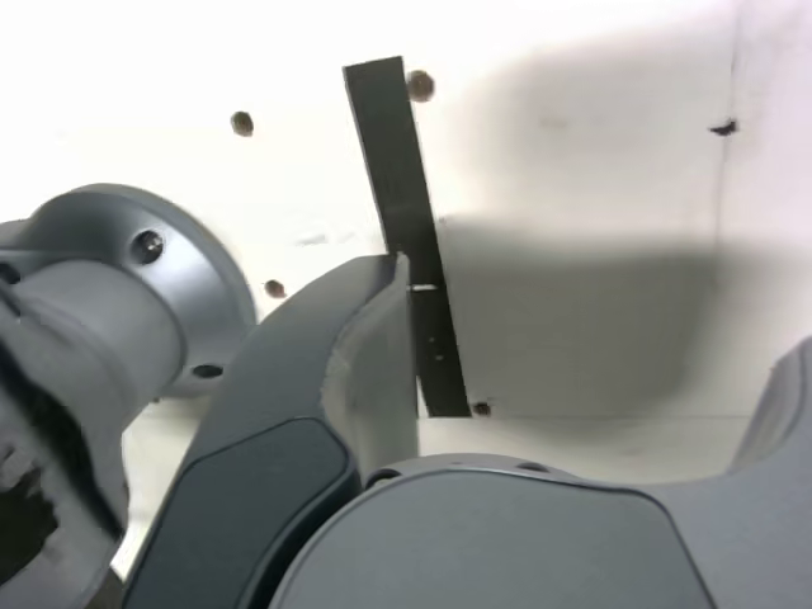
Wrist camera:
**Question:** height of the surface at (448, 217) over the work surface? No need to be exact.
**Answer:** It's 0 mm up.

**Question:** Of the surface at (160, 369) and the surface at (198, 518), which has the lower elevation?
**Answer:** It's the surface at (160, 369).

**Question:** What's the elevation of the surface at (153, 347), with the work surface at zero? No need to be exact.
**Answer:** Its height is 37 mm.

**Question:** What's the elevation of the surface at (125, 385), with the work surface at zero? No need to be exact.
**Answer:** Its height is 56 mm.

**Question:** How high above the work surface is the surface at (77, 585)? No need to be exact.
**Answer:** Its height is 104 mm.

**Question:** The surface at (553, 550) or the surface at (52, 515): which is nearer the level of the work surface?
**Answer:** The surface at (52, 515) is lower.

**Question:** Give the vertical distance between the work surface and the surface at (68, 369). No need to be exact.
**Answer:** Its height is 70 mm.

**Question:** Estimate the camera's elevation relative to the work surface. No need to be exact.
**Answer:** It's 165 mm up.

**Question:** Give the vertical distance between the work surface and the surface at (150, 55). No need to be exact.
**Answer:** It's 0 mm up.

